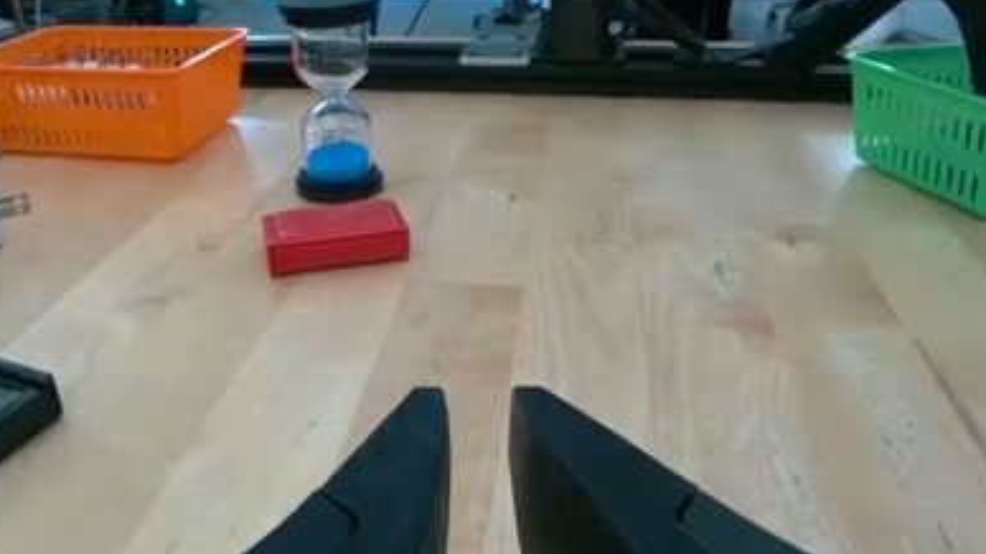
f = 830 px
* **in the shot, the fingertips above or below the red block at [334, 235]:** below
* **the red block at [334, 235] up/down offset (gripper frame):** 50 millimeters down
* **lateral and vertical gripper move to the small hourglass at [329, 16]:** 42 millimeters to the left and 36 millimeters up
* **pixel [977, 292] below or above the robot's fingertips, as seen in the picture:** above
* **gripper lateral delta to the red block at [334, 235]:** 37 millimeters to the left
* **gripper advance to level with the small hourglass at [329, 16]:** 299 millimeters
